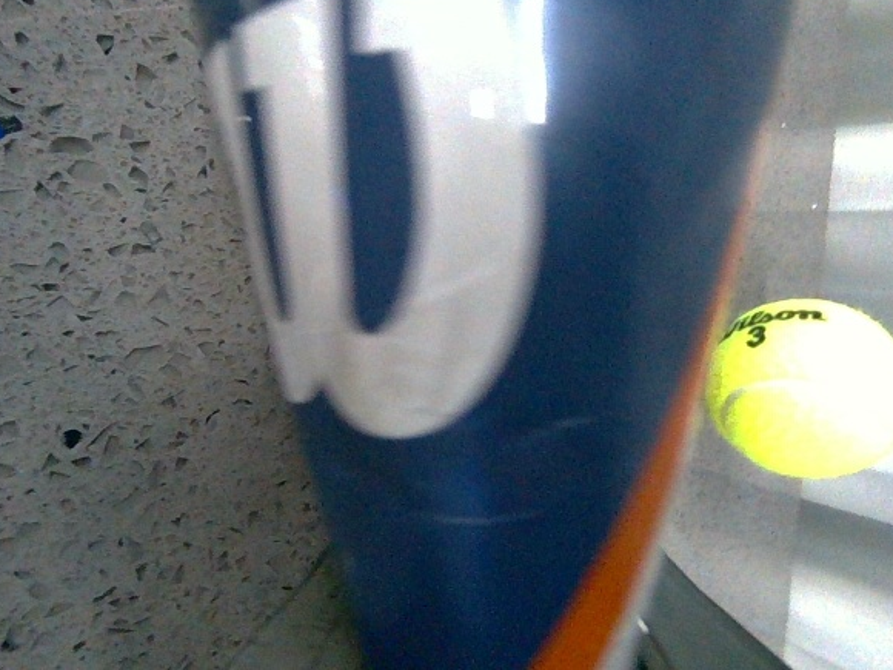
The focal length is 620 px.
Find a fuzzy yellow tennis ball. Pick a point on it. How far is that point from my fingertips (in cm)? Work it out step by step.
Where the fingertips would meet: at (458, 445), depth ≈ 10.0 cm
Fuzzy yellow tennis ball: at (806, 387), depth ≈ 21.1 cm
Forward = object depth − fingertip depth = 21.1 − 10.0 = 11.1 cm
Right of the fingertips ≈ 13.0 cm
Down from the fingertips ≈ 0.5 cm
Distance = √(forward² + right² + down²) = √(11.1² + 13.0² + 0.5²) = 17.1 cm
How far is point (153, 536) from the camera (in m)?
0.10
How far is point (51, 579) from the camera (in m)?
0.09
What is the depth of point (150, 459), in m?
0.09
